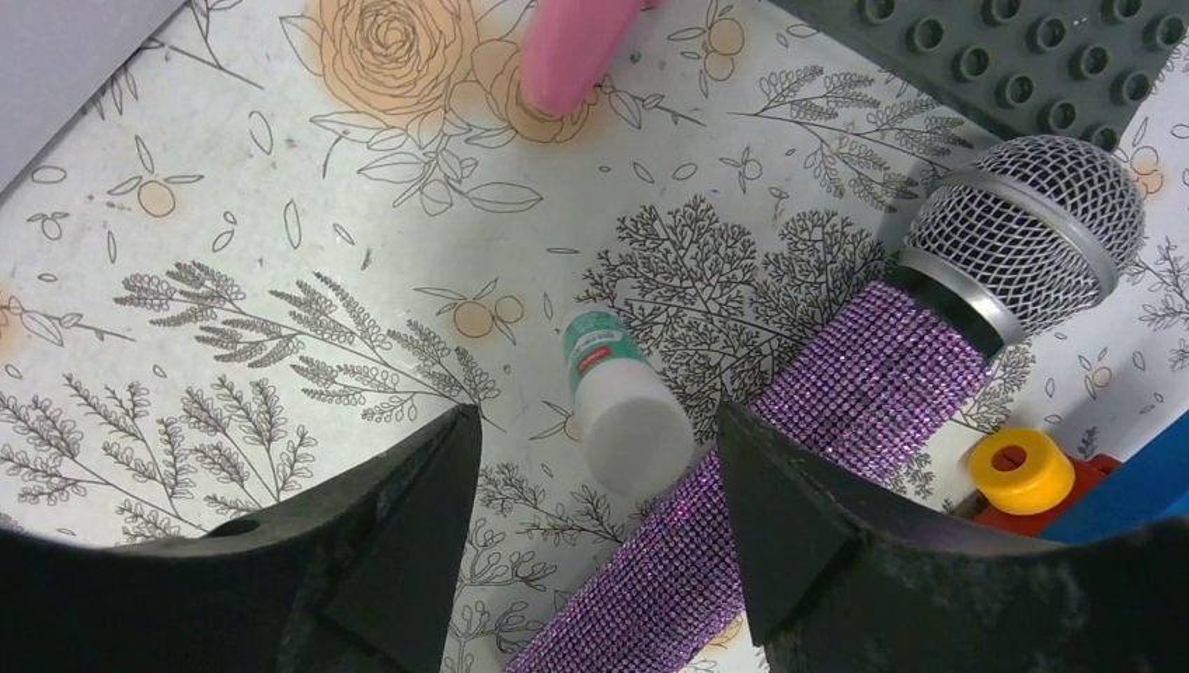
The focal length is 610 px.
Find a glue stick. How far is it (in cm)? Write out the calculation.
Pixel: (633, 421)
Opposite edges: (578, 425), (657, 373)
Size in the image = √((657 - 578)² + (425 - 373)²) = 95 px
Actual size ≈ 1.8 cm
Depth = focal length × actual size / size in the image = 610 × 1.8 / 95 = 11.6 cm
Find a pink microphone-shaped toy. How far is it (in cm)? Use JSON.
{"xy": [1025, 237], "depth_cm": 14.4}
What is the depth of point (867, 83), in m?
0.17
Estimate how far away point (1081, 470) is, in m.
0.19
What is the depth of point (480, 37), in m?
0.16
